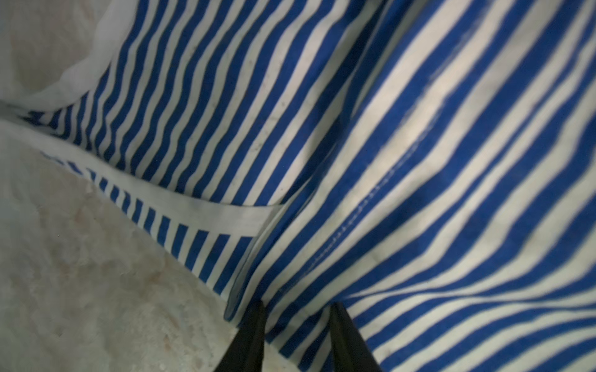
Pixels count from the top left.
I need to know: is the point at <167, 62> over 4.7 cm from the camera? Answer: yes
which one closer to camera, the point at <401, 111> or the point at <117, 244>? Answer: the point at <401, 111>
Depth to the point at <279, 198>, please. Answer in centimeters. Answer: 8.7 cm
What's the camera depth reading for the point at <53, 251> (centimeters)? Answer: 15.6 cm
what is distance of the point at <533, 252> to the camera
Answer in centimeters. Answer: 6.1 cm
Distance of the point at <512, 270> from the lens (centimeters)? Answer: 6.4 cm
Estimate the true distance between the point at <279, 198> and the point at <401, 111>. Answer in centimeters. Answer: 5.2 cm
